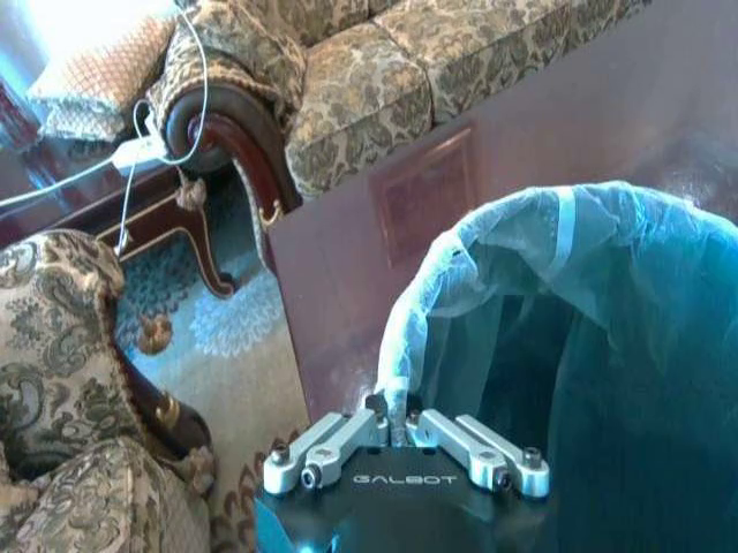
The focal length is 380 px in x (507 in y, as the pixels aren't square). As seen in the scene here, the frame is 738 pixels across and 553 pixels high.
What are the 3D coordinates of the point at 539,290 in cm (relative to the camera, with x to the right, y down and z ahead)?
(12.1, 0.6, 27.6)

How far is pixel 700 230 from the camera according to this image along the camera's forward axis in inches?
8.91

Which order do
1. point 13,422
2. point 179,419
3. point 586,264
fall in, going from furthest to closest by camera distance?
point 179,419
point 13,422
point 586,264

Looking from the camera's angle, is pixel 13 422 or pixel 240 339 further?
pixel 240 339

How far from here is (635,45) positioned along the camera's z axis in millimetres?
968

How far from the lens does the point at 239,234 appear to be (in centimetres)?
182.2

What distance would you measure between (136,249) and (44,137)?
0.683m

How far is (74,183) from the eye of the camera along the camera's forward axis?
131.6 cm

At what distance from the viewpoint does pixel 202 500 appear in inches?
41.17

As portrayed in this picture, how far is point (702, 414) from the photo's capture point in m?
0.254

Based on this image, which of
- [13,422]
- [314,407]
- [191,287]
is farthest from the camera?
[191,287]

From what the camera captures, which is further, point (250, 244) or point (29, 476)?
point (250, 244)

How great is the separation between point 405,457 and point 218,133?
1207 millimetres

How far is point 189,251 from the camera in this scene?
1819 millimetres

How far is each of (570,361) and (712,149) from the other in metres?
0.667

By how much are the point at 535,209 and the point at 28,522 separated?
3.123 feet

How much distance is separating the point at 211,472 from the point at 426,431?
101.2 cm

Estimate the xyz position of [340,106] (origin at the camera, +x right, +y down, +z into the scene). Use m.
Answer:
(-0.117, -0.448, 1.293)

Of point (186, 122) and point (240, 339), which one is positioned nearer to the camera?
point (186, 122)

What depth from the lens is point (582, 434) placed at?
0.994 feet

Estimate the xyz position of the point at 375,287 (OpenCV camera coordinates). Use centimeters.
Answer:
(0.2, 1.1, 72.6)

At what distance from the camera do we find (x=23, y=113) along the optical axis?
1.608 metres

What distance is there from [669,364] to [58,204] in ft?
5.445
